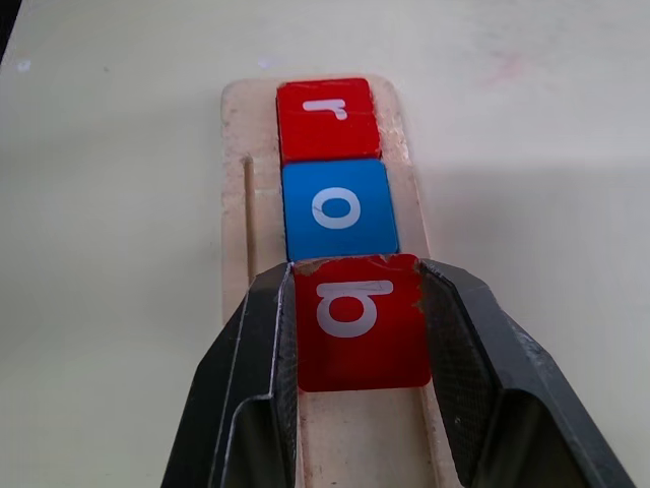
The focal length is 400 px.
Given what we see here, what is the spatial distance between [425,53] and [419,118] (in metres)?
0.03

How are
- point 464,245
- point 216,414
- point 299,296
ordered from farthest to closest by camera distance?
point 464,245 > point 299,296 > point 216,414

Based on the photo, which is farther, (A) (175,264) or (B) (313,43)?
(B) (313,43)

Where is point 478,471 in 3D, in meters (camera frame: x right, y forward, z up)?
(0.027, 0.066, -0.038)

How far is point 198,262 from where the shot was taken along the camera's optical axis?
0.391 feet

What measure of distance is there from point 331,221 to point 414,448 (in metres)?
0.06

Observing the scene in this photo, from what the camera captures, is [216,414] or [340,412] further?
[340,412]

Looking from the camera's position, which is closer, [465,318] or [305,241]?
[465,318]

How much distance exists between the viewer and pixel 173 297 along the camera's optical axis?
0.12 meters

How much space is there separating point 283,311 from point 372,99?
0.09 m

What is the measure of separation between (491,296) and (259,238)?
6.7cm

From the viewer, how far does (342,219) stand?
0.377ft

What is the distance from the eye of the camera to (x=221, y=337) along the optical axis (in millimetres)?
68

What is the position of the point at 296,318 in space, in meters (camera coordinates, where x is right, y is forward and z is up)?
(-0.006, 0.092, -0.017)

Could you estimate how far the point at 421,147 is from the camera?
133mm

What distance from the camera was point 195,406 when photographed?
2.25 inches

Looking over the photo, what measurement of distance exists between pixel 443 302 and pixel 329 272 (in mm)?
28

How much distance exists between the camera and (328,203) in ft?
0.38

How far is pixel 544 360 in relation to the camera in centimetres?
6.1

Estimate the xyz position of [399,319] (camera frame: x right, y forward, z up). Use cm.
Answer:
(1.8, 9.3, -1.8)

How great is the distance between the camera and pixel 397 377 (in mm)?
90

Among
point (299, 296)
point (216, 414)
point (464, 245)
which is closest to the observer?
point (216, 414)

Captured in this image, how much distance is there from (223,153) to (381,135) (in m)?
0.05
